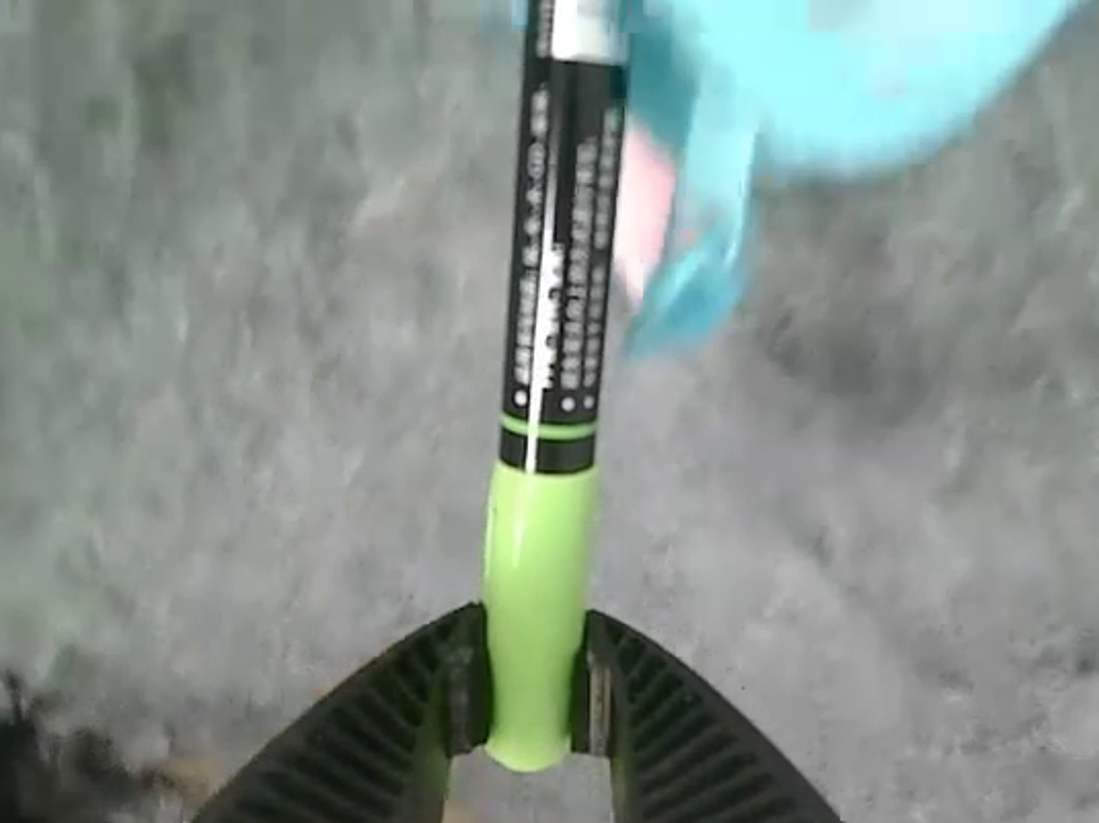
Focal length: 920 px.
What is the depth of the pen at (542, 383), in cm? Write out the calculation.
Physical span ≈ 1.2 cm
Opposite edges: (505, 381), (601, 388)
Span in the image = √((601 - 505)² + (388 - 381)²) = 96 px
Distance = focal length × physical span / span in the image = 920 × 1.2 / 96 = 11.5 cm
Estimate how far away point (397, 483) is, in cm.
20.2
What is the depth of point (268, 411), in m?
0.195
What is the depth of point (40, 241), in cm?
17.8
